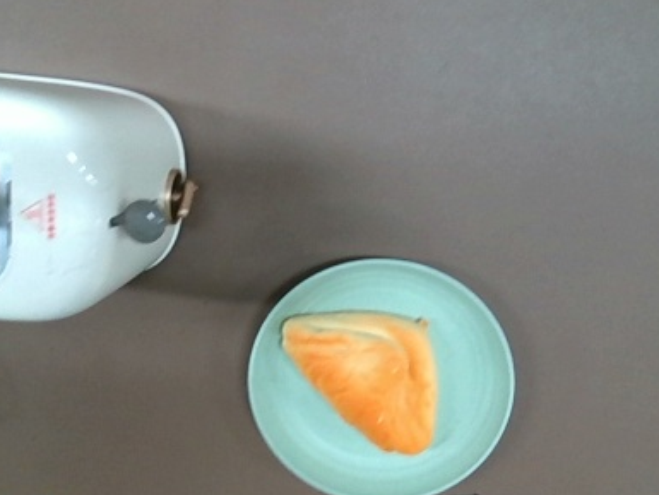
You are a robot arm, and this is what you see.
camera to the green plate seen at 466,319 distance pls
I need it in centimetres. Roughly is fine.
49 centimetres.
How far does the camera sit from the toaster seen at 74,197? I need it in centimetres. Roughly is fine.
34 centimetres.
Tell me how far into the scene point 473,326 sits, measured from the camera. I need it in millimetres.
494 millimetres.
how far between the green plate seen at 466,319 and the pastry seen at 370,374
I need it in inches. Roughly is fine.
3 inches.
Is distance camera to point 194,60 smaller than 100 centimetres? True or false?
True.
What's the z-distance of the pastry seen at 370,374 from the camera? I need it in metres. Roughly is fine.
0.47 metres.
